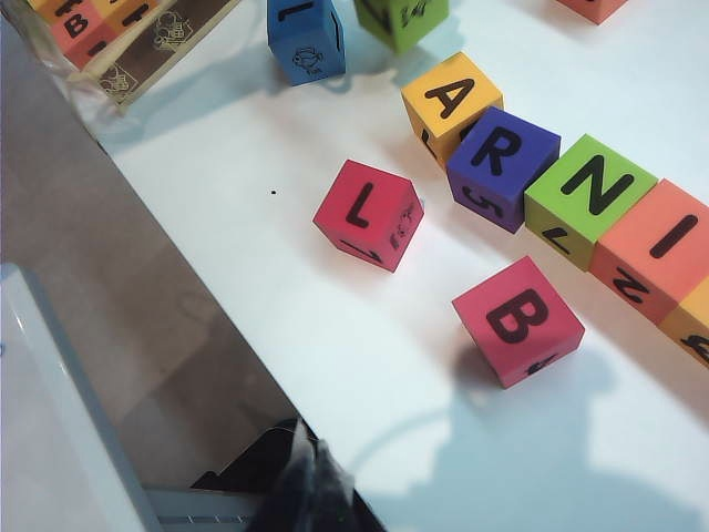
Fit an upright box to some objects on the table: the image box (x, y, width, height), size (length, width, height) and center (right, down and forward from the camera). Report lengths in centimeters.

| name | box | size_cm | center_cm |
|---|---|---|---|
| green letter block | [525, 135, 132, 135] | [5.5, 4.9, 5.1] | [14.0, -3.5, 30.8] |
| blue letter block | [446, 108, 115, 125] | [5.5, 5.3, 5.1] | [9.8, -5.9, 33.1] |
| red letter block | [314, 160, 109, 112] | [5.5, 5.3, 5.1] | [1.3, -3.0, 35.0] |

